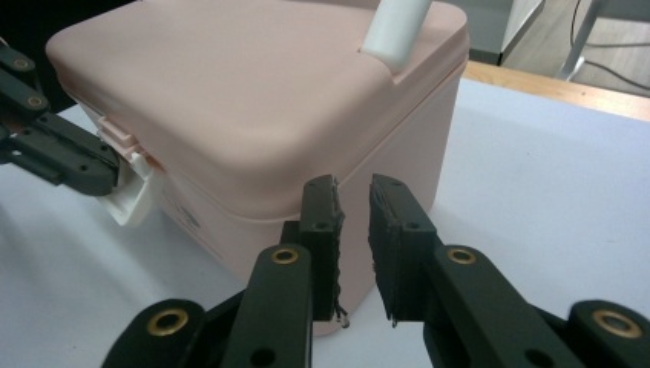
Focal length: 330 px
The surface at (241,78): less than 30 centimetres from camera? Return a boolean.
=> True
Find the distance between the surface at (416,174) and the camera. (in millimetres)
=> Roughly 190 millimetres.
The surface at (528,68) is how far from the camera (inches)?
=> Roughly 59.4 inches.
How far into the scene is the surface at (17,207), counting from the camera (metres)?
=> Roughly 0.327 metres.
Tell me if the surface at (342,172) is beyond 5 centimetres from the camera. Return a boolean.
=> True
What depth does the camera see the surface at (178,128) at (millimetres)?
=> Roughly 121 millimetres.
